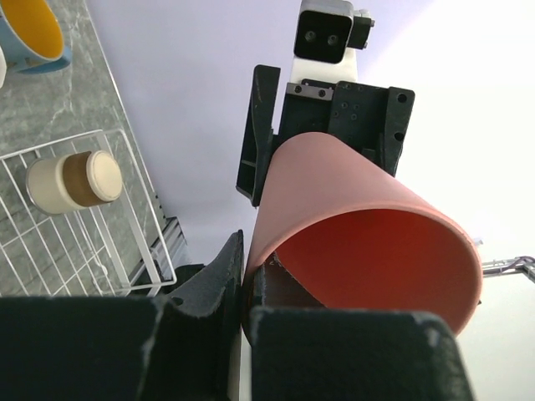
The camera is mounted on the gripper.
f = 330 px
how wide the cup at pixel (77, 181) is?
It measures about 6.8 cm.

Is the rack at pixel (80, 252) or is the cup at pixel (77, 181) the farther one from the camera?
The rack, it's more distant.

